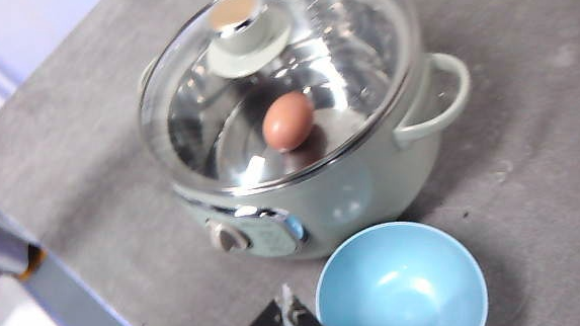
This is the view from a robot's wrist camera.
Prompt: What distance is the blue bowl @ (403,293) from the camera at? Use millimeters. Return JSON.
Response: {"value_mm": 374}

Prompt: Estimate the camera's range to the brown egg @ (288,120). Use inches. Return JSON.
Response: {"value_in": 15.8}

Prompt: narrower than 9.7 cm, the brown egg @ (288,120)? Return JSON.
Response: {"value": true}

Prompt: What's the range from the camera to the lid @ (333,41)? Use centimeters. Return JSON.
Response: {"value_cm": 40.6}

